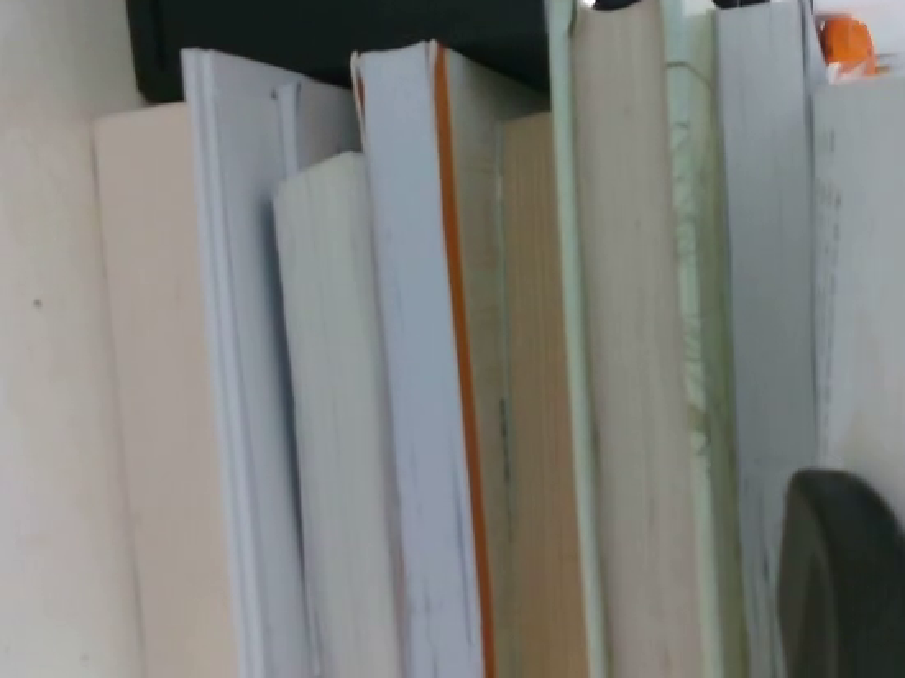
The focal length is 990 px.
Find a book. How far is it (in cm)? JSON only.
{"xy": [352, 547], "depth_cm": 17.4}
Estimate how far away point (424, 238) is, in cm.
16.8
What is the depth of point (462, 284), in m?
0.170
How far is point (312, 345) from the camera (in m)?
0.173
